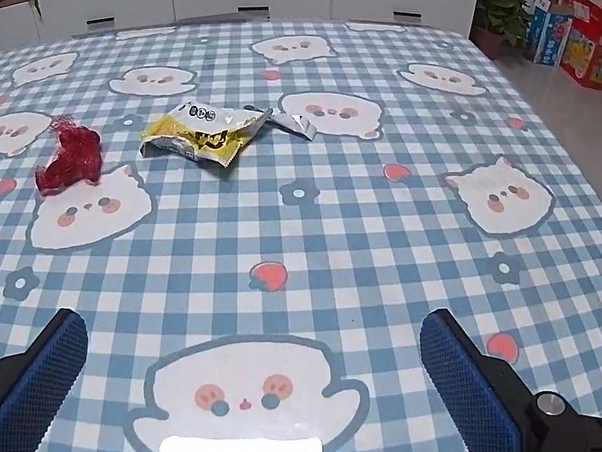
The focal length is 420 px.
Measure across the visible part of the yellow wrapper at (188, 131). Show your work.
Real size ≈ 9.4 cm
Opposite edges: (147, 126), (251, 140)
Size in pixels = √((251 − 147)² + (140 − 126)²) = 105 px
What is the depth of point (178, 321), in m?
0.237
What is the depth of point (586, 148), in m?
1.136
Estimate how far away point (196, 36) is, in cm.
53.8
